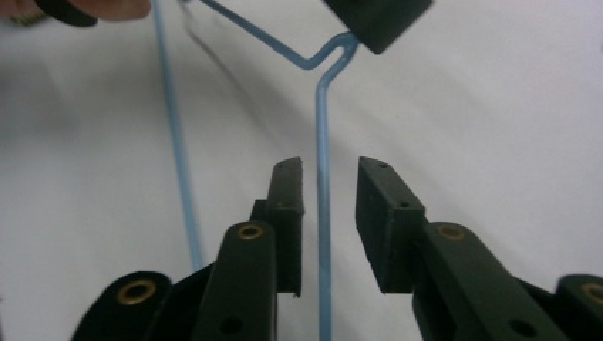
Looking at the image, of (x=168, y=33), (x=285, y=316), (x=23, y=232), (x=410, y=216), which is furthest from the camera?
(x=168, y=33)

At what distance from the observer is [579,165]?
6.33 inches

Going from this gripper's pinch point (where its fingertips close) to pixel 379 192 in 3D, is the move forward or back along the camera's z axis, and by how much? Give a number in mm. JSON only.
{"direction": "back", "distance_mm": 30}

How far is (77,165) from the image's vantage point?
0.608 feet

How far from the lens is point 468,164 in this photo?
166 millimetres

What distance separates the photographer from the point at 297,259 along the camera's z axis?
7.9cm

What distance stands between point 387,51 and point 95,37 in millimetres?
213

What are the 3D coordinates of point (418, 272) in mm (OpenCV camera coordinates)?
(28, 24, 73)

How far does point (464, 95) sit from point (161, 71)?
0.197 m

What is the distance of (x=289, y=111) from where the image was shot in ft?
0.622

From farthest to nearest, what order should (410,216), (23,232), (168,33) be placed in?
(168,33) > (23,232) > (410,216)

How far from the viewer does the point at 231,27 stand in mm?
223

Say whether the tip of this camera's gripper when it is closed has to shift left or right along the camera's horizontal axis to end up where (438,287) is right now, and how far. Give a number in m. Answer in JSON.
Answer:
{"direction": "right", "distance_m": 0.019}

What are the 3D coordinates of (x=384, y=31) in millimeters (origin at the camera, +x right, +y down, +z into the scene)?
(27, -45, 100)

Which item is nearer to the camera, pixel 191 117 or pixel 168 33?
pixel 191 117

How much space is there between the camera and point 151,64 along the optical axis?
21.4 cm

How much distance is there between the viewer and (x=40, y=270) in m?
0.161

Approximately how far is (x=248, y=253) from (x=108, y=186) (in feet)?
0.499

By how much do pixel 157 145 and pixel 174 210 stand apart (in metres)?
0.045

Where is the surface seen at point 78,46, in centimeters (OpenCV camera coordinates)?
(-16.4, -9.2, 22.7)

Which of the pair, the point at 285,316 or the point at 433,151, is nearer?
the point at 285,316

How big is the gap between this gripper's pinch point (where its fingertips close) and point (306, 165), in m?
0.063

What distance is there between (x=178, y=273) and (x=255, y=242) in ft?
0.353

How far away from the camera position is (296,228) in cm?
7.7

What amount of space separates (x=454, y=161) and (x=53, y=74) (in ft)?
0.888

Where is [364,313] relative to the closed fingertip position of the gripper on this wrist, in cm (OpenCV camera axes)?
(2.0, 5.9, 2.8)

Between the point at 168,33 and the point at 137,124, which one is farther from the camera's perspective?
the point at 168,33
